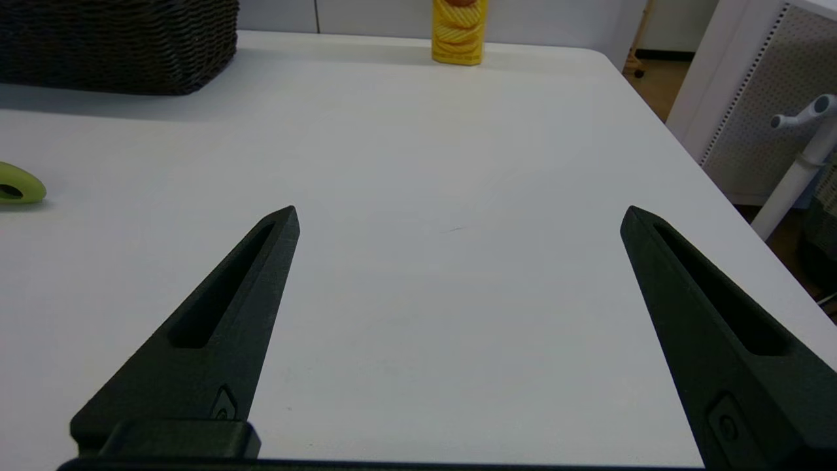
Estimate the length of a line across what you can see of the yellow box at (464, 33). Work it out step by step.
Real size ≈ 6.7 cm
Edge pixels: (431, 33), (484, 33)
Apparent size = 484 - 431 = 53 px
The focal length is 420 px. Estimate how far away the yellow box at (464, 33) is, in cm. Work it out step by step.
Depth = focal length · real size / apparent size = 420 · 6.7 / 53 = 53.1 cm
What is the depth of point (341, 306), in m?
0.247
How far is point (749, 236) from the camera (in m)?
0.312
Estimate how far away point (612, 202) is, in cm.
33.5
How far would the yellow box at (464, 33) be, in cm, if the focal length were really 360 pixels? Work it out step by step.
Depth = focal length · real size / apparent size = 360 · 6.7 / 53 = 45.5 cm
